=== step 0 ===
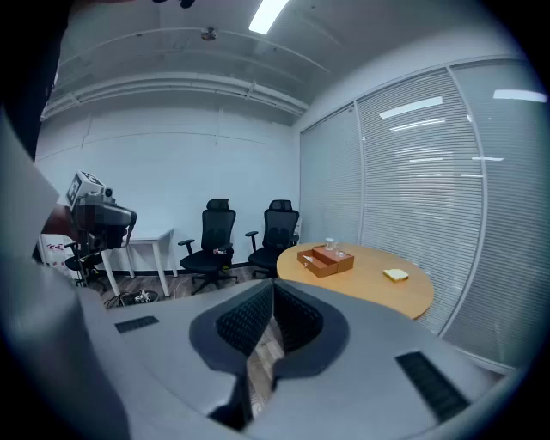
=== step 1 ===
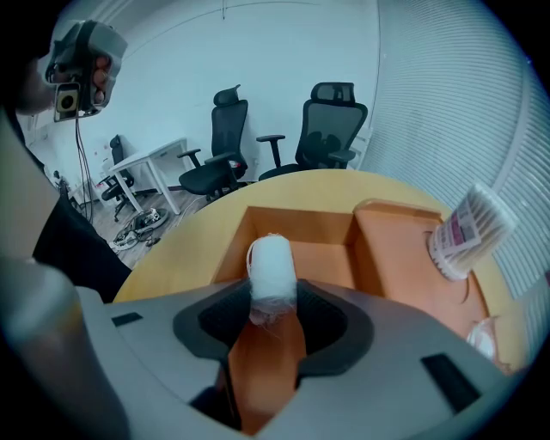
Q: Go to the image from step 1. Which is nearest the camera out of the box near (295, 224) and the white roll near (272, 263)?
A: the white roll
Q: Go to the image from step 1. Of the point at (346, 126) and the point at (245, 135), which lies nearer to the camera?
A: the point at (346, 126)
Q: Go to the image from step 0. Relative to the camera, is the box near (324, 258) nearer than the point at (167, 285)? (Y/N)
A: Y
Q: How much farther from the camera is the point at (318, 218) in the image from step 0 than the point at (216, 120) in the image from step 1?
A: 0.78 m
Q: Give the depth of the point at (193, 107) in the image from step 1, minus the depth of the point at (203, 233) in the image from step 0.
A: -0.63 m
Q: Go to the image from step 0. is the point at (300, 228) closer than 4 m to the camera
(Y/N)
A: Y
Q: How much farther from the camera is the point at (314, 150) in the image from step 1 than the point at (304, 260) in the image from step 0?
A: 0.24 m
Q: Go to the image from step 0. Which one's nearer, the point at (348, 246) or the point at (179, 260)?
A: the point at (348, 246)
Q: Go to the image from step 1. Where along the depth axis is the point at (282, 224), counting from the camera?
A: 0.16 m
